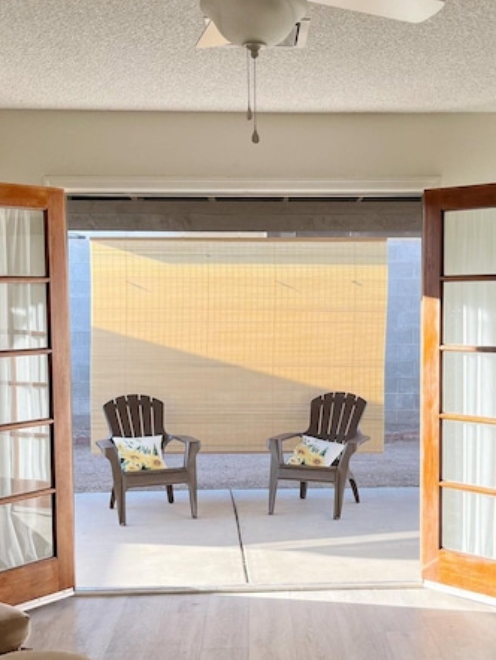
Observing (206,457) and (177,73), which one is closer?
(177,73)

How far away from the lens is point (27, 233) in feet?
15.5

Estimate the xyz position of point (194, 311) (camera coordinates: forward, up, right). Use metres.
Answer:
(8.23, 0.16, -0.46)

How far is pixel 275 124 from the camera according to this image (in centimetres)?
498

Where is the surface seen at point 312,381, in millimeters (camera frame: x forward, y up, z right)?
(8173, -453, 571)

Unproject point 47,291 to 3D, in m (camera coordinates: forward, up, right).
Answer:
(4.79, 0.19, -1.00)

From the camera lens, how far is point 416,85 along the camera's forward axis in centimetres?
429

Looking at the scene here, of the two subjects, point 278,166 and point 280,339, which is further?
point 280,339

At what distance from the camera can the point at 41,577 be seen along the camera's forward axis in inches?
186

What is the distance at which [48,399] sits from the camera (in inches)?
189

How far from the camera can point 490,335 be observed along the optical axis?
4559 millimetres

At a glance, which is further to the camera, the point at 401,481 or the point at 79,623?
the point at 401,481

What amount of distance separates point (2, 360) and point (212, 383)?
3.66m

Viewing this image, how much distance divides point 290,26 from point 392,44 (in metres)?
1.40

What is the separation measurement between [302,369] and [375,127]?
3542 mm

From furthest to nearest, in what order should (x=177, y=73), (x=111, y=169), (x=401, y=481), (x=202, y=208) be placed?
(x=401, y=481)
(x=202, y=208)
(x=111, y=169)
(x=177, y=73)

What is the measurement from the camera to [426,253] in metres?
4.79

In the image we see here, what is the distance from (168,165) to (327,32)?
5.67 ft

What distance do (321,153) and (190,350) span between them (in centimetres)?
352

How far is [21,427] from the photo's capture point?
184 inches

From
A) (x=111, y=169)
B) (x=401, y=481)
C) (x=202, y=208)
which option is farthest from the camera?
(x=401, y=481)

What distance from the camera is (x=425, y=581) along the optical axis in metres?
4.85

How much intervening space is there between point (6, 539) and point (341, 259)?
14.7ft
